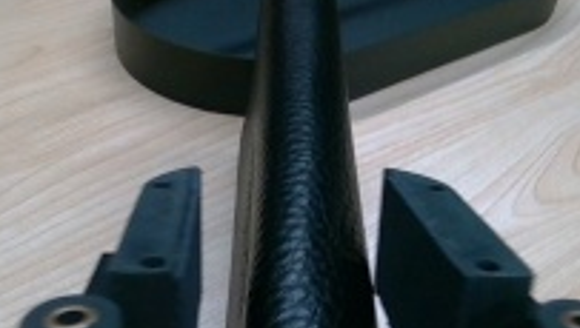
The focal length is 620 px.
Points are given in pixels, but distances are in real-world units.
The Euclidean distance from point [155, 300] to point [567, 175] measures 0.240 m.
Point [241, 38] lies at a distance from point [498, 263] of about 0.280 m.
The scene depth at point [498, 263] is 0.078 m.
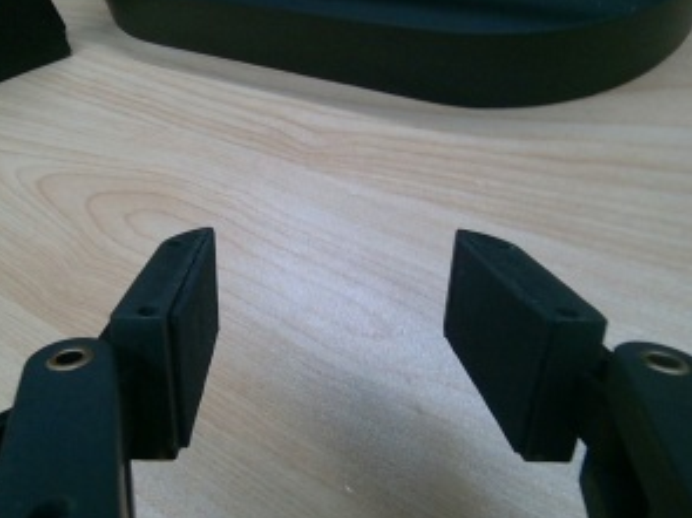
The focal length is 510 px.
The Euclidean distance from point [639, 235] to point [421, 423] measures 0.084 m.
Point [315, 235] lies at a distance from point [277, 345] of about 0.040 m.
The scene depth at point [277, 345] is 0.143 m.
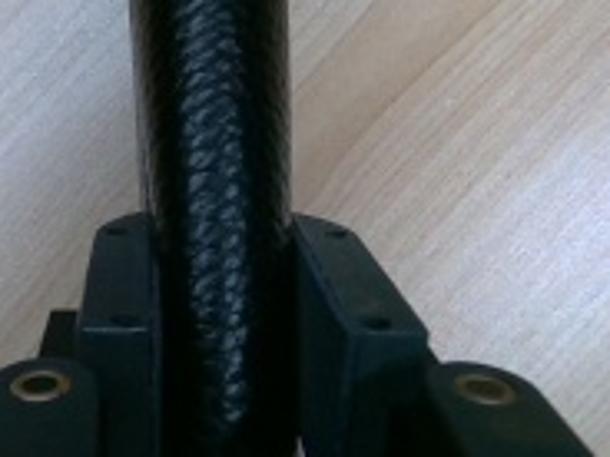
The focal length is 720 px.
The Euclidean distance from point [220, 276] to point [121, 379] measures 0.020 m.
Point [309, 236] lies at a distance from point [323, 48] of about 0.095 m.
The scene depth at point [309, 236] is 0.102 m.
